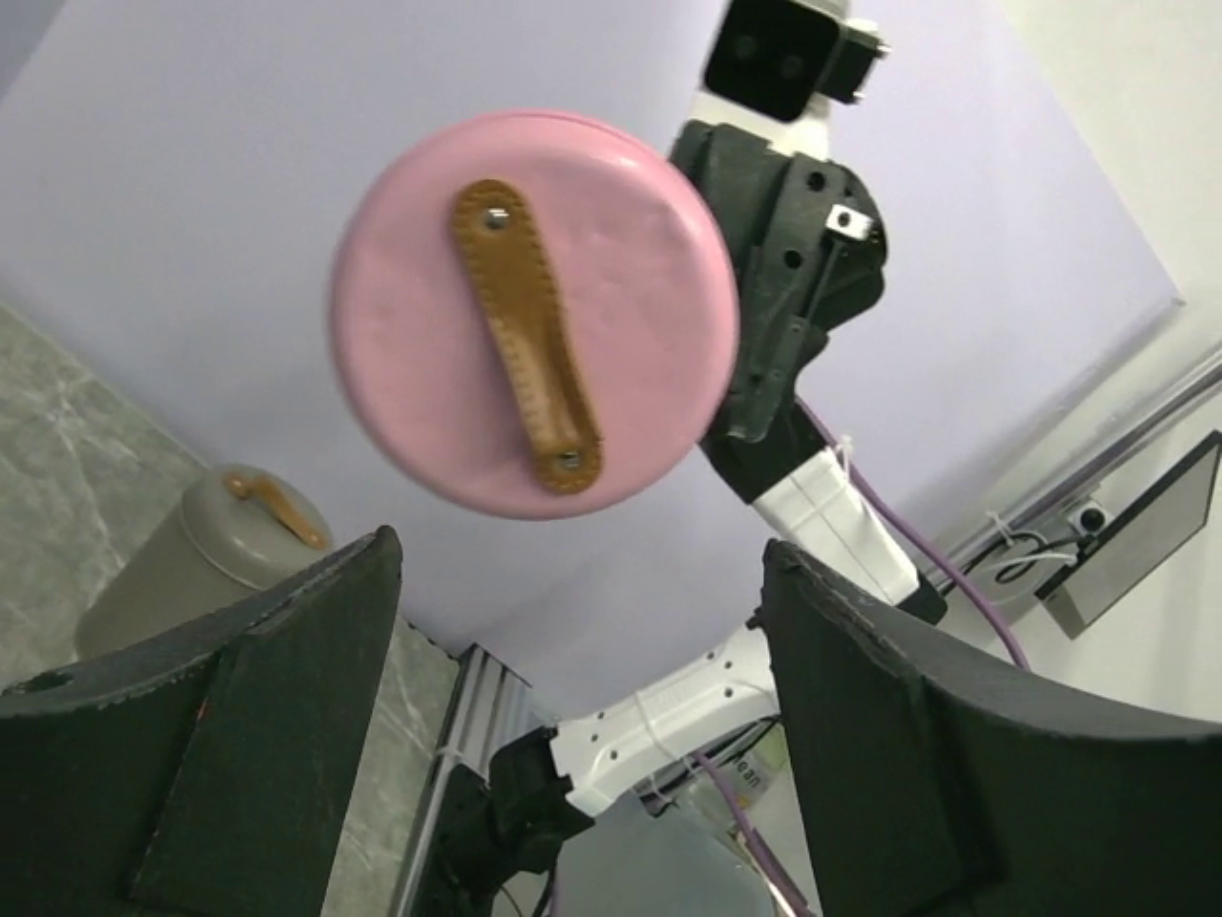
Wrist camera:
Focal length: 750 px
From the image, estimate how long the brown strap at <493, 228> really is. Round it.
Estimated 8 cm.
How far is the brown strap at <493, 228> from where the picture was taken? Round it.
Somewhere near 18 cm.
